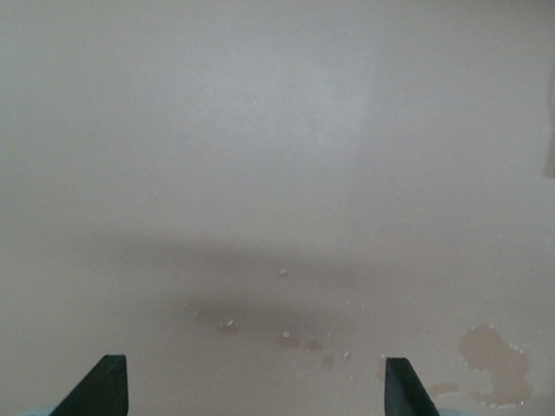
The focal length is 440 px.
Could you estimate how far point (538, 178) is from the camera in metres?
0.532

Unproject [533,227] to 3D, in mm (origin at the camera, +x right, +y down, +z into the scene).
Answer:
(321, 24, 539)

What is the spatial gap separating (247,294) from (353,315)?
5.31 inches

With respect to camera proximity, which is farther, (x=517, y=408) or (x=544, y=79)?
(x=517, y=408)

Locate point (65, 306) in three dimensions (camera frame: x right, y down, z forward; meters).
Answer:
(-0.260, 0.121, 0.541)

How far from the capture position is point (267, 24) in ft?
1.662

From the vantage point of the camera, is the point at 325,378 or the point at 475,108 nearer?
the point at 475,108

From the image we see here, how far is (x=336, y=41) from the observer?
1.673 feet

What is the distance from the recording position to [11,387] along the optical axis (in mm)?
551

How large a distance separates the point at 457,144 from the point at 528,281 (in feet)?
0.650

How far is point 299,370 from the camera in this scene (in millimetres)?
554

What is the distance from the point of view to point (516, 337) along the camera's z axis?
554 mm

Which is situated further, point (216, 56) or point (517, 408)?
point (517, 408)

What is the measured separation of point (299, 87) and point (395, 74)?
116 mm

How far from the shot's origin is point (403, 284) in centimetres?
54.4

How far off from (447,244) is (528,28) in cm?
27.7

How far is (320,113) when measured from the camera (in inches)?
20.43

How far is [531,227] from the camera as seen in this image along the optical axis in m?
0.539

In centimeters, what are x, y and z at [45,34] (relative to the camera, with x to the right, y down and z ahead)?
(-26.8, -20.1, 50.4)

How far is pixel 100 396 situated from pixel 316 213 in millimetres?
416

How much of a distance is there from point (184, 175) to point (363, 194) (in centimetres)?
21.7
